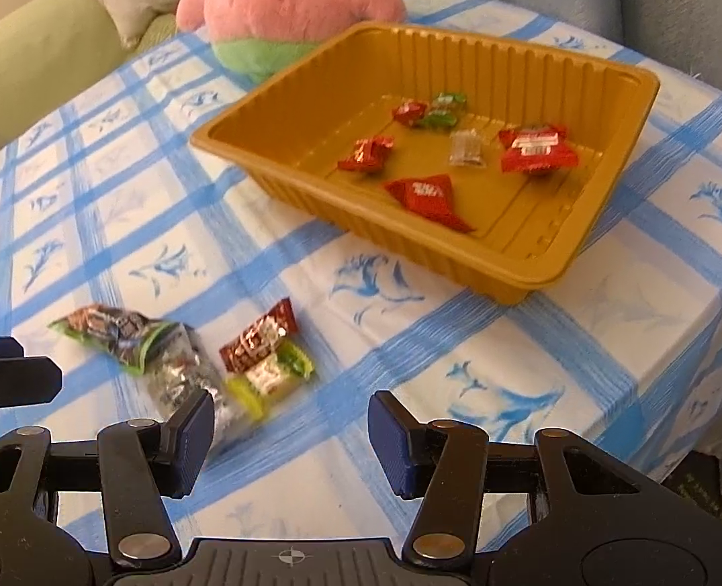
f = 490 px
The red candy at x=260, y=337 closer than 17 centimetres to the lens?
No
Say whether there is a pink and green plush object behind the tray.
Yes, a pink and green plush object sits behind the tray.
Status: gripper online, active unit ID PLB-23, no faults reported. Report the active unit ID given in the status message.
PLB-23
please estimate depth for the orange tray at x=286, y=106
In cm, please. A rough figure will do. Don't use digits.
Thirty-eight centimetres
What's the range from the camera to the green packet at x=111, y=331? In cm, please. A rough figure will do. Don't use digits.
Thirty centimetres
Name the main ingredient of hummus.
Chickpeas.
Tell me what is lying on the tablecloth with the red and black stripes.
The tablecloth is blue and white, not red and black; wrapped candies and a tray are on it.
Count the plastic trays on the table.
One.
